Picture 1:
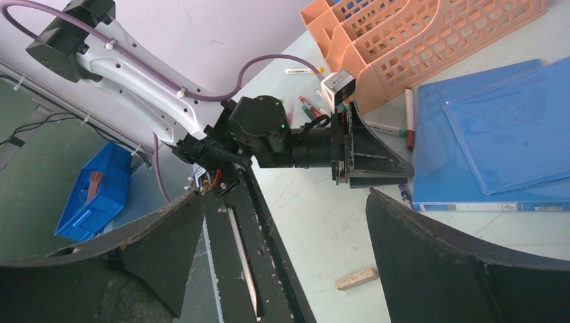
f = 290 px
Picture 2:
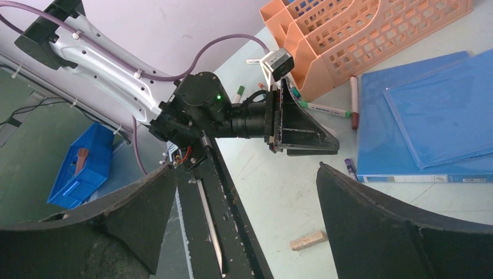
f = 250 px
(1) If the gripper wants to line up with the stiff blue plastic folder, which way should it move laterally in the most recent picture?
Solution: right
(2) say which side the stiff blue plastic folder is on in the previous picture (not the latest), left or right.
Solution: right
